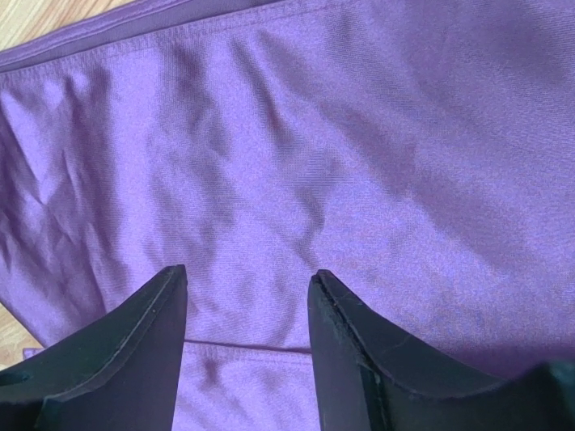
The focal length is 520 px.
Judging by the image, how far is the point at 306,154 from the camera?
21.6 centimetres

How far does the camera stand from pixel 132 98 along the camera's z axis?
242mm

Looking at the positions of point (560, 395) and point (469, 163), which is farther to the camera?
point (469, 163)

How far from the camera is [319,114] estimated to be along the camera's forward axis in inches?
8.19

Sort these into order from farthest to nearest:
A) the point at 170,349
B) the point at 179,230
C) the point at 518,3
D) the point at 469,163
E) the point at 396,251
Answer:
the point at 179,230, the point at 396,251, the point at 469,163, the point at 518,3, the point at 170,349

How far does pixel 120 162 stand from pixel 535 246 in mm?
188

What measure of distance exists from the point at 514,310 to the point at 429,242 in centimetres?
4.0

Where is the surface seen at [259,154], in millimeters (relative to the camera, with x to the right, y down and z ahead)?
(-13, -26, 225)

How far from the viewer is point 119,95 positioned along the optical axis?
24.5cm

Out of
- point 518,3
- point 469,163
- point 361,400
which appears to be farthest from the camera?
point 469,163

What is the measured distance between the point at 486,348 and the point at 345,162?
0.092 metres

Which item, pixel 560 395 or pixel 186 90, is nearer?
pixel 560 395

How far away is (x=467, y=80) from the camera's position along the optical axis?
0.184 m

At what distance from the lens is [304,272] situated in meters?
0.234

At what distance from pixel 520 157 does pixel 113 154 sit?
183 mm

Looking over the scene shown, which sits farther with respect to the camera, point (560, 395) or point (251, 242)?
point (251, 242)

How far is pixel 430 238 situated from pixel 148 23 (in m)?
0.151

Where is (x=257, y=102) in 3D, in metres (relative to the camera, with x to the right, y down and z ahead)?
(-0.013, -0.047, 0.217)

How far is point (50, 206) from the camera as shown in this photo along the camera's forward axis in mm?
288

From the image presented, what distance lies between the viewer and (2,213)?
1.011 ft

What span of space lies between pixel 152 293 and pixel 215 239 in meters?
0.131

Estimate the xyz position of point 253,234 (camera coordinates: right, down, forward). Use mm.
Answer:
(-16, 9, 238)

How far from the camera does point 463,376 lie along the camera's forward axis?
0.073 metres
